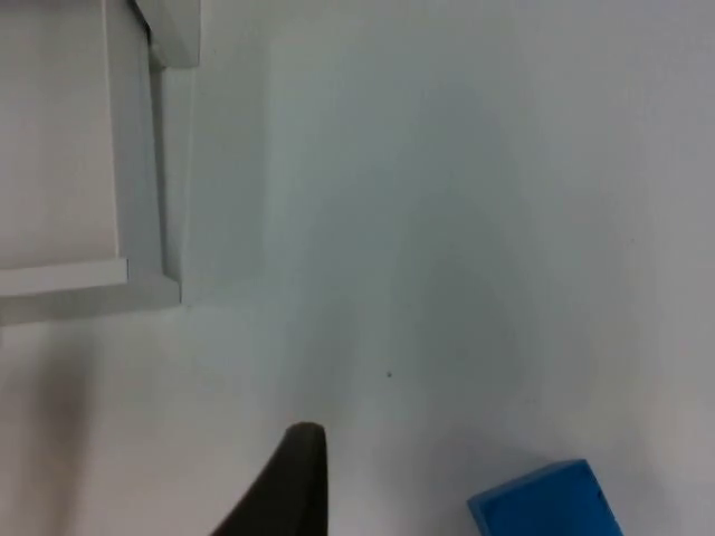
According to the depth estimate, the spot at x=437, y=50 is 15.7 inches from the camera.
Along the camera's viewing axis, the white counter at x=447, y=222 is 14.5 inches out.
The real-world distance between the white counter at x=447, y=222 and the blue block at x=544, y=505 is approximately 6.1 inches.
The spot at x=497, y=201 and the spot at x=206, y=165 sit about 6.5 inches from each other.
